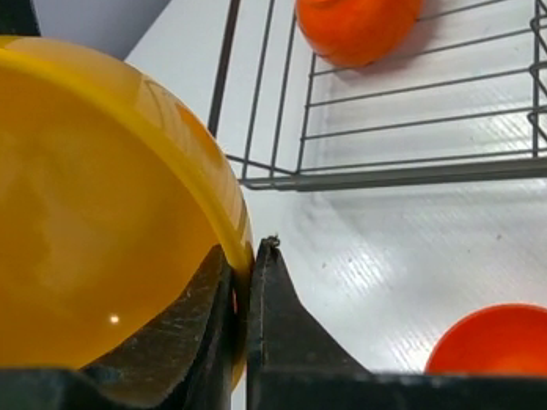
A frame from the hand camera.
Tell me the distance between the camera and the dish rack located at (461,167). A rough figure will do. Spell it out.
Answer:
fifteen inches
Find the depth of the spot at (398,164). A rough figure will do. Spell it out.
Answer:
nineteen inches
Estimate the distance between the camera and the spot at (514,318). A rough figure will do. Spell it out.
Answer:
fourteen inches
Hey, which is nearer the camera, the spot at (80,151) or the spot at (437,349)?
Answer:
the spot at (80,151)
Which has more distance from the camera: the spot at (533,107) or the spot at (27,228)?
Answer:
the spot at (533,107)
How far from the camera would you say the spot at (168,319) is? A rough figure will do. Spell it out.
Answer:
four inches
